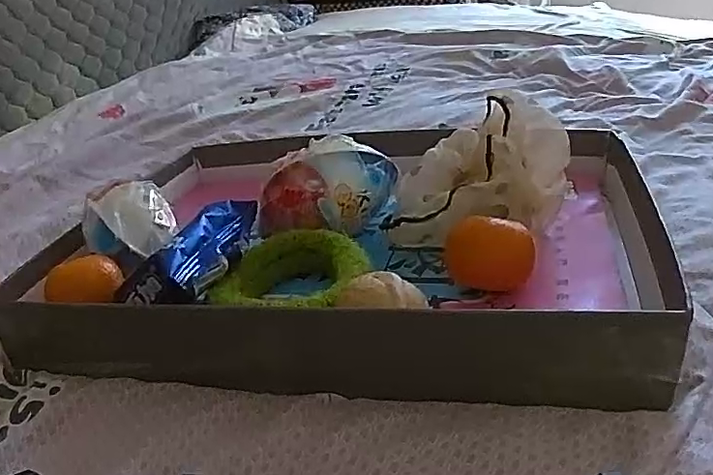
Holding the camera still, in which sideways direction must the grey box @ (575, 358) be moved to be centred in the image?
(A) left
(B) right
A
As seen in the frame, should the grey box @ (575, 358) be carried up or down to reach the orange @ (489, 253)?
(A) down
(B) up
B
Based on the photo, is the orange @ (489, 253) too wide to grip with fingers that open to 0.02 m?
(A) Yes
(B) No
A
